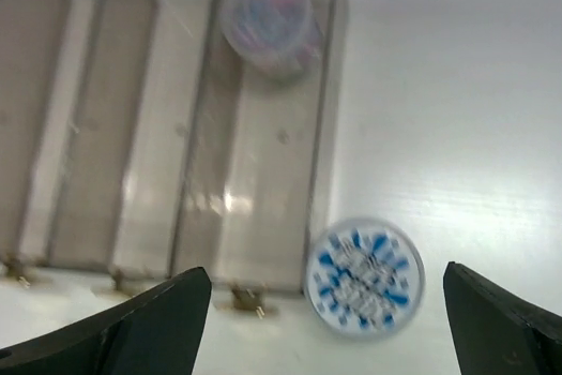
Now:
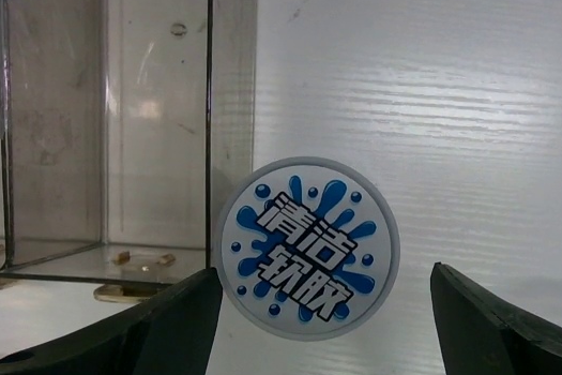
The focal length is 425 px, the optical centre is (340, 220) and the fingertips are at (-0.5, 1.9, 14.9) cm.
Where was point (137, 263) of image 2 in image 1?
[244, 289]
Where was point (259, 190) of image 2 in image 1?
[332, 239]
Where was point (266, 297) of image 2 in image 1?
[337, 312]
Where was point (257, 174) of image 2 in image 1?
[331, 229]
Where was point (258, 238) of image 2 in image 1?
[331, 271]
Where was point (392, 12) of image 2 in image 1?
[429, 135]
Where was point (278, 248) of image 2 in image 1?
[345, 277]
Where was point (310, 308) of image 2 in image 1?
[366, 319]
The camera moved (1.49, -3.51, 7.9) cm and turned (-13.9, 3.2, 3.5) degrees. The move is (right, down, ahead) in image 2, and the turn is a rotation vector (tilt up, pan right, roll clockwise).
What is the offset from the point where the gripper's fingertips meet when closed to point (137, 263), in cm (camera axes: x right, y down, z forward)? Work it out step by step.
Match in image 1: (244, 289)
Lens distortion: small
Corrected for the turn = (244, 289) rotated by (13.9, -3.2, -3.5) degrees = (221, 192)
Disparity in x = 221 − 137 = 84 px
Pixels from centre = 221 − 340 = -119 px
Depth = (focal length × move right − pixels from centre × move ahead) ÷ disparity = (425 × 1.49 − (-119) × 7.9) ÷ 84 = (633.25 − (-940.1)) ÷ 84 = 1573.35 ÷ 84 = 18.7 cm
Right of the camera = (x − centre x) × depth ÷ focal length = (137 − 340) × 18.7 ÷ 425 = -8.9 cm
Down from the camera = (y − centre y) × depth ÷ focal length = (263 − 220) × 18.7 ÷ 425 = 1.9 cm
From the fingertips = (right, down, depth) − fingertips = (-8.9, 1.9, 18.7) − (-0.5, 1.9, 14.9) = (-8.4, 0.0, 3.8) cm
Between the fingers? no
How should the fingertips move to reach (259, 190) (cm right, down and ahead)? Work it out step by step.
Match in image 1: (332, 239)
Lens distortion: small
Corrected for the turn = (332, 239) rotated by (13.9, -3.2, -3.5) degrees = (306, 136)
Disparity in y = 136 − 190 = -54 px
Pixels from centre = 136 − 220 = -84 px
Depth = (focal length × move down − pixels from centre × move ahead) ÷ disparity = (425 × (-3.51) − (-84) × 7.9) ÷ (-54) = (-1491.75 − (-663.6)) ÷ (-54) = -828.15 ÷ (-54) = 15.3 cm
Right of the camera = (x − centre x) × depth ÷ focal length = (259 − 340) × 15.3 ÷ 425 = -2.9 cm
Down from the camera = (y − centre y) × depth ÷ focal length = (190 − 220) × 15.3 ÷ 425 = -1.1 cm
From the fingertips = (right, down, depth) − fingertips = (-2.9, -1.1, 15.3) − (-0.5, 1.9, 14.9) = (-2.4, -3.0, 0.4) cm
Between the fingers? no
